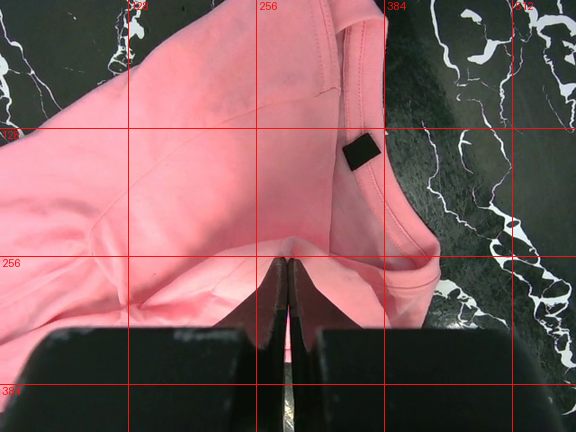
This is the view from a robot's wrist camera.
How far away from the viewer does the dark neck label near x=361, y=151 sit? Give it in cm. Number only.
21.4

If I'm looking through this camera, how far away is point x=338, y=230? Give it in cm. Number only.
23.9

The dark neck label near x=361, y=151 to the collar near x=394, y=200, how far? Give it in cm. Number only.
3.9

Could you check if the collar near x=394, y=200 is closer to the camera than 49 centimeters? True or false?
True.

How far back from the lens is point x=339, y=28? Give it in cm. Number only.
18.4

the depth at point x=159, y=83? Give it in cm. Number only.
20.8

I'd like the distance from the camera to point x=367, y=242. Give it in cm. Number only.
23.9

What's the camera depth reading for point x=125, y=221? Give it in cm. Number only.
24.7

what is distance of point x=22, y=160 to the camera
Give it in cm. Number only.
24.2

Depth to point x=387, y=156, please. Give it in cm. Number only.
21.9

